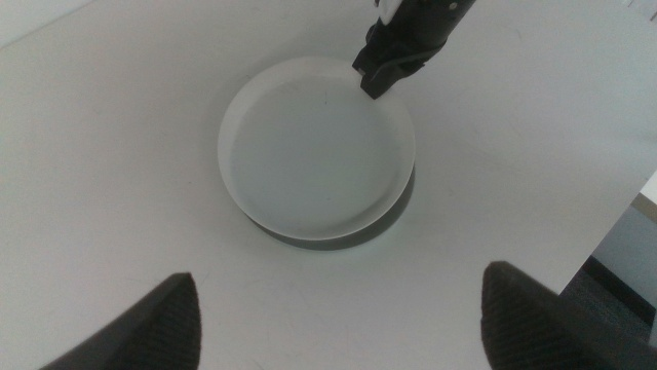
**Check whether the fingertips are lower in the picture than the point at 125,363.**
No.

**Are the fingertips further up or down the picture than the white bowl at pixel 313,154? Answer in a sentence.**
The fingertips are further down in the picture.

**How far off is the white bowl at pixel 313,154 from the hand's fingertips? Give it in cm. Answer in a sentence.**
From the end effector fingertips to the white bowl at pixel 313,154 it is 38.6 cm.

